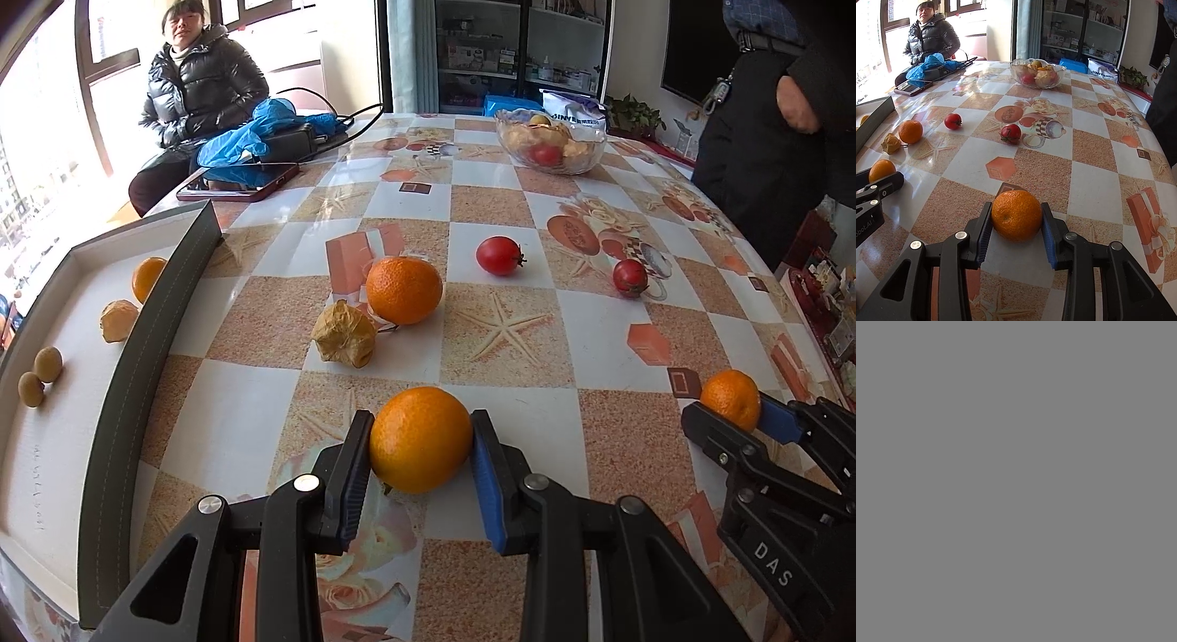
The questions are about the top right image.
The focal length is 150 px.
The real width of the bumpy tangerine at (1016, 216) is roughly 3.5 cm.
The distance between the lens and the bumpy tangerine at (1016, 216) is 9.5 cm.
